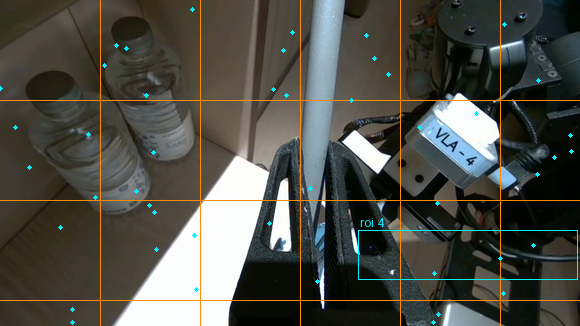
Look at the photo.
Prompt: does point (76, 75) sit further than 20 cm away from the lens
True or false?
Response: True

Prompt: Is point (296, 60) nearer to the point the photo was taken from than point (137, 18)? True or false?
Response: False

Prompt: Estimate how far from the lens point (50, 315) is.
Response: 32.2 cm

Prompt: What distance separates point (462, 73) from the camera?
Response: 21.9 cm

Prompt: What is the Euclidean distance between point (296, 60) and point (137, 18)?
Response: 142.6 cm

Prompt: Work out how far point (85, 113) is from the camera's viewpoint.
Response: 26.5 cm

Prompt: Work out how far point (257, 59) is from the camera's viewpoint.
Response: 30.5 cm

